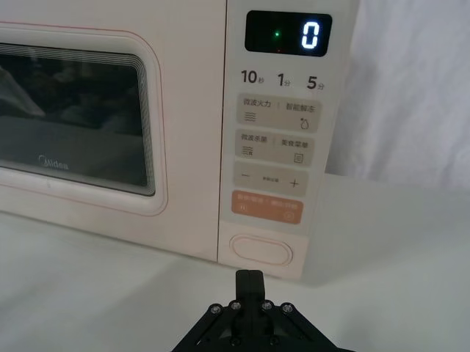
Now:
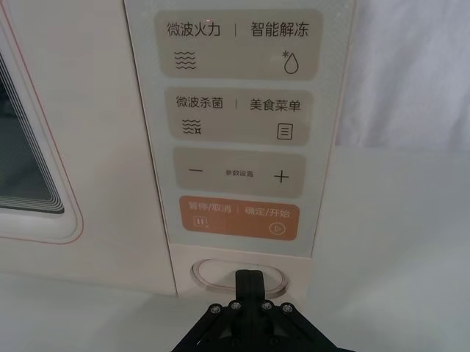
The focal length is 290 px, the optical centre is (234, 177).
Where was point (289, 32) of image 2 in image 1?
[305, 109]
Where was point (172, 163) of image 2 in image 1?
[232, 170]
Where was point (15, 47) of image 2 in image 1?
[159, 100]
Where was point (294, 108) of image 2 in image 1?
[304, 146]
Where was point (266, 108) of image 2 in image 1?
[289, 145]
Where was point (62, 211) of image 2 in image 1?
[153, 195]
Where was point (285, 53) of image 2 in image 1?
[302, 119]
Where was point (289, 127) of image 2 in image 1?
[301, 156]
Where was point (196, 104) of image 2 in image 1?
[252, 139]
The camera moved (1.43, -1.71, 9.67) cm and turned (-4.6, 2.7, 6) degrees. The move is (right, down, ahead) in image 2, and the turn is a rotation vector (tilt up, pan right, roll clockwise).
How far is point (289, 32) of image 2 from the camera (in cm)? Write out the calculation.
In image 1: (305, 109)
Lens distortion: small
Corrected for the turn = (305, 109) rotated by (4.6, -2.7, -6) degrees = (283, 78)
Parallax in y = 78 - 32 = 46 px
Pixels from centre = 78 - 177 = -99 px
Depth = (focal length * move down - pixels from centre * move ahead) / parallax = (290 * (-1.71) - (-99) * 9.67) / 46 = (-495.9 - (-957.33)) / 46 = 461.43 / 46 = 10.0 cm
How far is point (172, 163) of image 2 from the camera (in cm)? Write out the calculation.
In image 1: (232, 170)
Lens distortion: small
Corrected for the turn = (232, 170) rotated by (4.6, -2.7, -6) degrees = (216, 148)
Parallax in x = 216 - 172 = 44 px
Pixels from centre = 216 - 234 = -18 px
Depth = (focal length * move right - pixels from centre * move ahead) / parallax = (290 * 1.43 - (-18) * 9.67) / 44 = (414.7 - (-174.06)) / 44 = 588.76 / 44 = 13.4 cm
